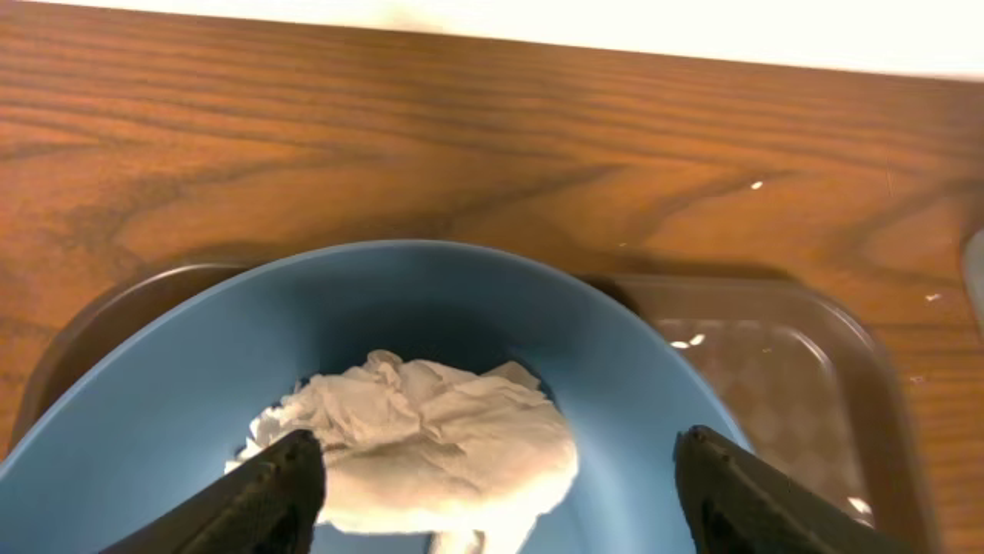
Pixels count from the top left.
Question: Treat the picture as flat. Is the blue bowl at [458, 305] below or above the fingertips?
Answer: above

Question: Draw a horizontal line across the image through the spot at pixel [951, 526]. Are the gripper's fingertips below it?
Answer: no

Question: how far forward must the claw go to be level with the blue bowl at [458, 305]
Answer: 62 millimeters

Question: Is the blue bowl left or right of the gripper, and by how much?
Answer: left 10 millimeters

